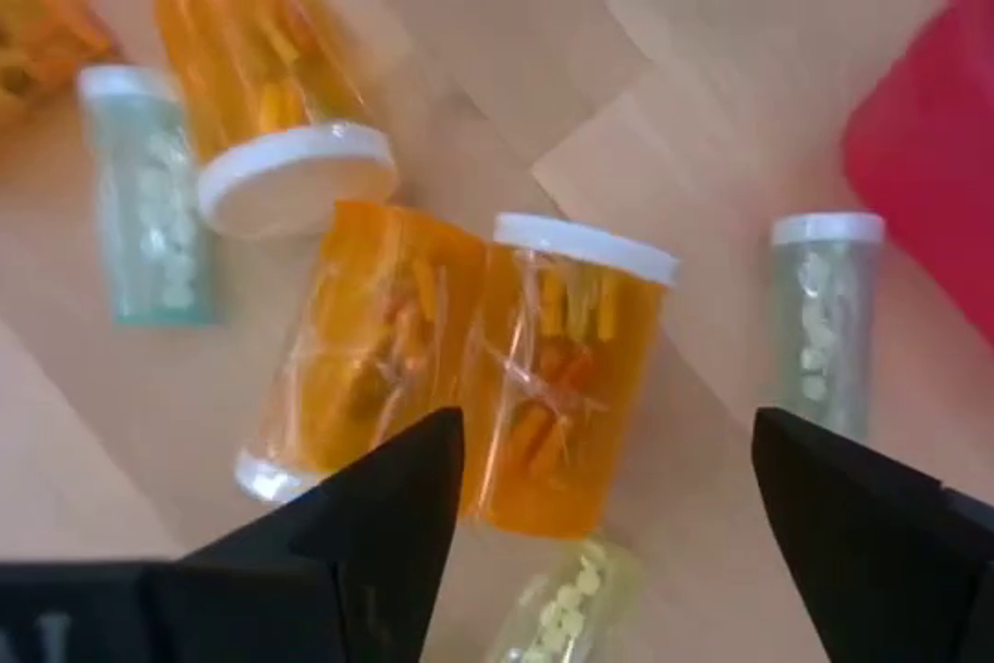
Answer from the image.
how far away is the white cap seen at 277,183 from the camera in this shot 138 millimeters.
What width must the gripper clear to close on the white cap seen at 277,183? 46 millimeters.
